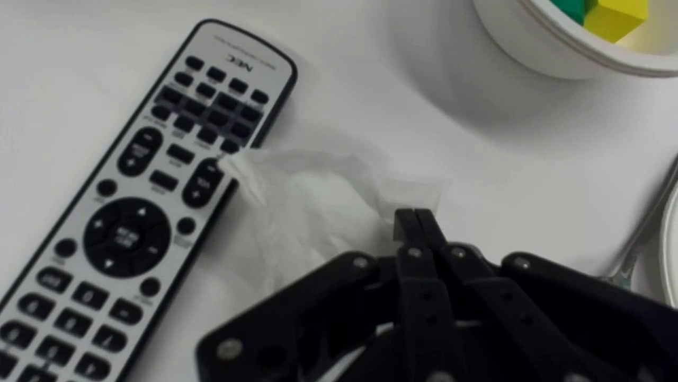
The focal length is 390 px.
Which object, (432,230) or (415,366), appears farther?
(432,230)

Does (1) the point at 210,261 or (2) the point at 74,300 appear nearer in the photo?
(2) the point at 74,300

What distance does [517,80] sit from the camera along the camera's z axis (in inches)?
8.92

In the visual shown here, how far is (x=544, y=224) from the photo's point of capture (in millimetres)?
208

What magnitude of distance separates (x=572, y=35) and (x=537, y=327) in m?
0.135

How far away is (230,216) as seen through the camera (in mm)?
176

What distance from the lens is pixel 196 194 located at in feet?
0.509

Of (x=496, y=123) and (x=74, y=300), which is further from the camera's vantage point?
(x=496, y=123)

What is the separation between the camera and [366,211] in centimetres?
17.7

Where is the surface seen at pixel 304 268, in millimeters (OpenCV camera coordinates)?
(-16, 33, 168)

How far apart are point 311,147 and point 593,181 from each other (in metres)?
0.162

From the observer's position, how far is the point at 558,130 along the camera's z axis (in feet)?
0.737

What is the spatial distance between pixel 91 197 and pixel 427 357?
13.6 cm

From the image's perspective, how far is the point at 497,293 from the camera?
9.8cm

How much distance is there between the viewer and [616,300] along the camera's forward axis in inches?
4.02

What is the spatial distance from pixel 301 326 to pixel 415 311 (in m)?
0.028

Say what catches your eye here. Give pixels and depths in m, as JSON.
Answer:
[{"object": "remote", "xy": [127, 233], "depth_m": 0.146}]

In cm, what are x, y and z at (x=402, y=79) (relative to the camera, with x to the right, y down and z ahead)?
(3.3, -6.1, 21.1)
